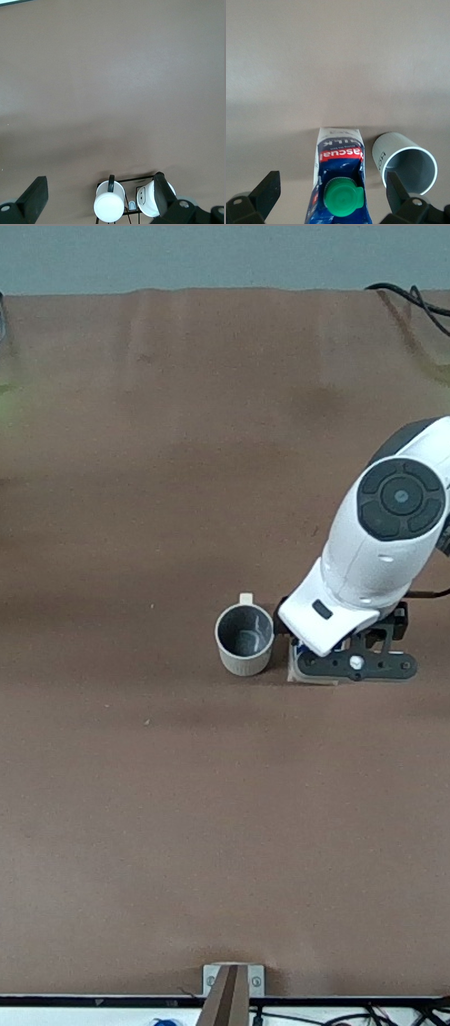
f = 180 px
Q: Distance from the jaw tips to the milk at <339, 186> along the approach axis?
A: 1.0cm
Q: The cup at <406, 165>, left of the hand or right of it?
A: right
Q: how far do I still have to push forward to be even with the cup at <406, 165>
A: 17.6cm
Q: In the wrist view, how should the gripper be shifted to sit in line with the milk at <339, 186>?
A: 0.5cm right, 0.9cm down
